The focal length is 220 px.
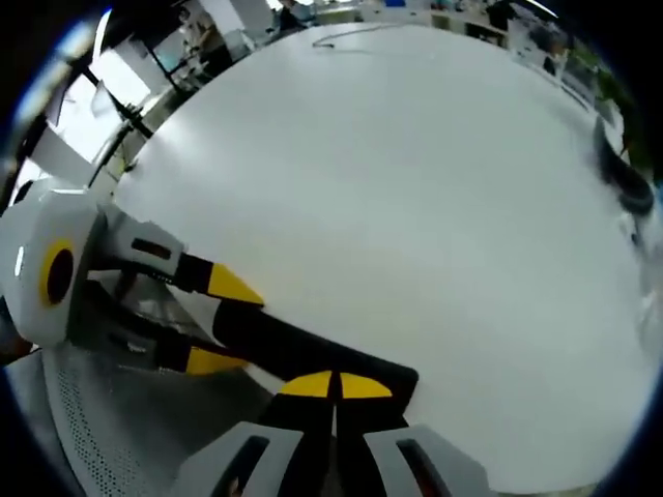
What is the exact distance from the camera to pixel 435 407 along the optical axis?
0.113m

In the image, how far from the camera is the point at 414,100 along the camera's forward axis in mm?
202

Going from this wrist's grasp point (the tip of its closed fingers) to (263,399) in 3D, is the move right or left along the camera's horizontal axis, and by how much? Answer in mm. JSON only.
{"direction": "left", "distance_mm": 63}

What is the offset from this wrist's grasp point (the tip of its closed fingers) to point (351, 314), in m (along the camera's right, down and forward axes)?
(0.001, -0.024, 0.017)

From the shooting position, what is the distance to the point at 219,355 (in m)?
0.121

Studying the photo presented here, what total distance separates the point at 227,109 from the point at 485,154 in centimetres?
43.2

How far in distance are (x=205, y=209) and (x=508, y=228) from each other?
29.9 cm

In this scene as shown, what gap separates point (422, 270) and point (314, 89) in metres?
0.311

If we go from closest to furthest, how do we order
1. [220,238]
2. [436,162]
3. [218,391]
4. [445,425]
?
[445,425]
[218,391]
[436,162]
[220,238]

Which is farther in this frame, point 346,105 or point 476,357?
point 346,105

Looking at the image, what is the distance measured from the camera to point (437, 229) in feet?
0.490

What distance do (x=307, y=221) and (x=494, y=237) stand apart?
0.501 feet

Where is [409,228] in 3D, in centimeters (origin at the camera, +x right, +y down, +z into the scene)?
(5.6, -2.9, 15.5)

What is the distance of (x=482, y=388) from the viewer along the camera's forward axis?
0.108m

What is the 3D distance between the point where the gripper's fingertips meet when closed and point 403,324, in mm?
40

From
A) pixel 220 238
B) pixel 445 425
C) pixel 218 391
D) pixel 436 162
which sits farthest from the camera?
pixel 220 238

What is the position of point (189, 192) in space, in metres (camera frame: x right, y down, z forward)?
(-0.193, -0.102, 0.235)

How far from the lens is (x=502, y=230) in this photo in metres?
0.137

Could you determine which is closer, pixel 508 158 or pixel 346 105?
pixel 508 158

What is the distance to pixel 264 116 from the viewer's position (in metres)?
0.253

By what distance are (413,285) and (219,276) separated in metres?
0.128

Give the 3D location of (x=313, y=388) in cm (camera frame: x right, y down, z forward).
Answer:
(-0.9, 5.1, 8.3)

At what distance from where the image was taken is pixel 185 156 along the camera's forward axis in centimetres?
27.8

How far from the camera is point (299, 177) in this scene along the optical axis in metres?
0.193

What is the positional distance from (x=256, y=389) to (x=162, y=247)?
0.389ft

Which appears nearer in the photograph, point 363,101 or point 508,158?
point 508,158

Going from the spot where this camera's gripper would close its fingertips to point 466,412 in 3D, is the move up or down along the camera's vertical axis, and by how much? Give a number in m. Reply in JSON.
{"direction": "down", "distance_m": 0.044}
